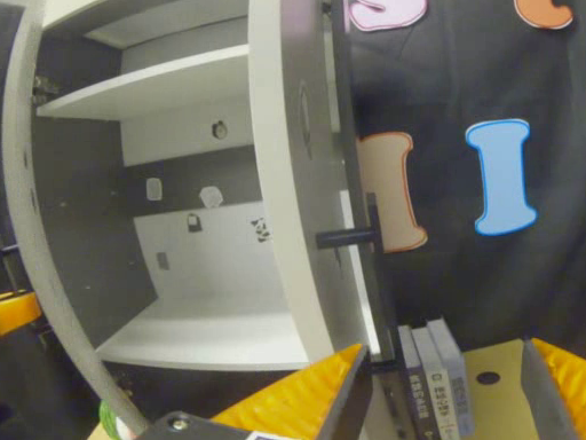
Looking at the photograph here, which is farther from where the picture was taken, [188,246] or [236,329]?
[188,246]

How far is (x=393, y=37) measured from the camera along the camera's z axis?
521mm

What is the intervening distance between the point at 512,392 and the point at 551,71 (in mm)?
615

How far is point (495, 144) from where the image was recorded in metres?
0.499

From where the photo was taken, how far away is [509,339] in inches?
22.31

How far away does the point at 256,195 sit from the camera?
52.3 centimetres

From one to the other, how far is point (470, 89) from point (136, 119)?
0.525 meters

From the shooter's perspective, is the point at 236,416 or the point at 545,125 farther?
the point at 545,125

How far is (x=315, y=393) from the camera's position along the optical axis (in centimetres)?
10.8

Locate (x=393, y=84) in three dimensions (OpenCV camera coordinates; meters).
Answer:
(0.148, -0.247, 0.537)

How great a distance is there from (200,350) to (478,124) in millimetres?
546

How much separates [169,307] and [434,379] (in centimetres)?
40.2

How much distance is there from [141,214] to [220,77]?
0.891 ft

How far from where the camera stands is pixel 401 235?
58.2 centimetres

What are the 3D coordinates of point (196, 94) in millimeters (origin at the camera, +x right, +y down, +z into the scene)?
(-138, -174, 447)

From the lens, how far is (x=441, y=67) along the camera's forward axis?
505 mm

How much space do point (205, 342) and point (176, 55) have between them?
1.419ft

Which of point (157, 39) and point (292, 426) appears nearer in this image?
point (292, 426)

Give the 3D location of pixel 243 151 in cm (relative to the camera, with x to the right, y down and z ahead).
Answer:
(-7.4, -10.4, 51.2)

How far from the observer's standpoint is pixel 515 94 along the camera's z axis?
0.471 meters

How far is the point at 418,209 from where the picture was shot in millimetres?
565
